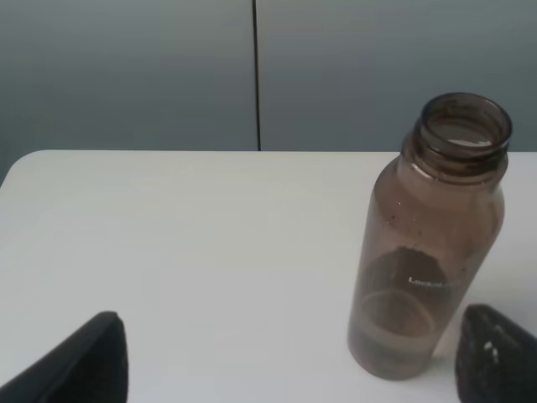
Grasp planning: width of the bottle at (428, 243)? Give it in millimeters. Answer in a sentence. The width across the bottle at (428, 243) works out to 63 mm.
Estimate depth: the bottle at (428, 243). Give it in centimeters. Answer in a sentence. The distance from the camera to the bottle at (428, 243) is 24.9 cm.
